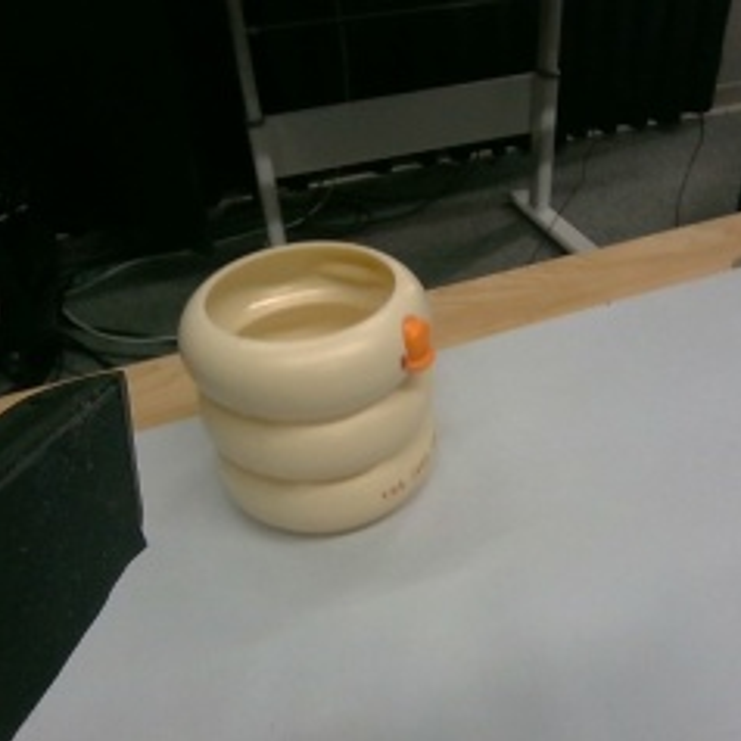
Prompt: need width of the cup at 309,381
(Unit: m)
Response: 0.096 meters

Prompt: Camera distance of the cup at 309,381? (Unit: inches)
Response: 9.7 inches

